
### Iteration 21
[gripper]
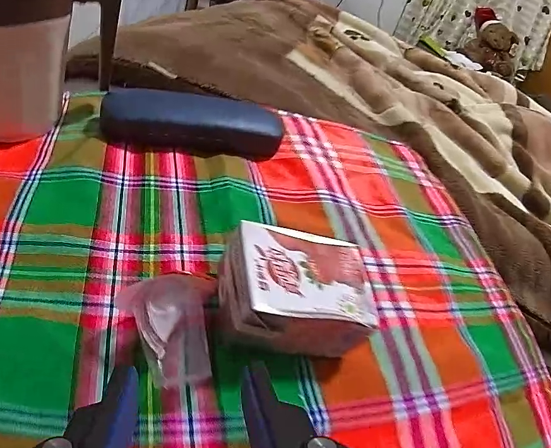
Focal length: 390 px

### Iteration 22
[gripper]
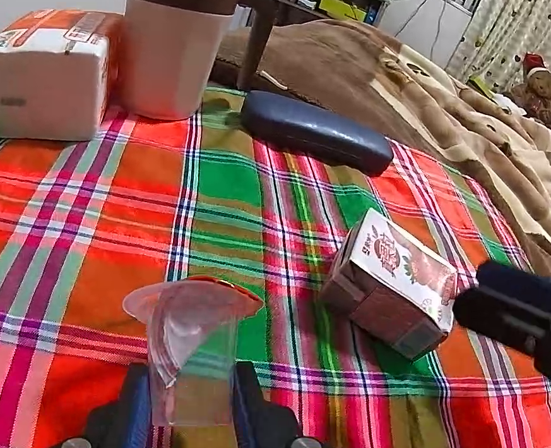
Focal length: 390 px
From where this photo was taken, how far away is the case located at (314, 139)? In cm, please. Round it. Close to 33 cm.
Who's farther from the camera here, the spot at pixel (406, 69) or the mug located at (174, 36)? The spot at pixel (406, 69), I'd say.
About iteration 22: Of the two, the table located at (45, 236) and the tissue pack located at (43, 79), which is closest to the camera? It's the table.
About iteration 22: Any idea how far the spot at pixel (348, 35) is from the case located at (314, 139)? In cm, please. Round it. I get 83 cm.
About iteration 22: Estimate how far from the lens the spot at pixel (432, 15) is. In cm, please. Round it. 211 cm, roughly.
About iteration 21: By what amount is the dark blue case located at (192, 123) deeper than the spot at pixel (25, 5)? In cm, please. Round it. 10 cm.
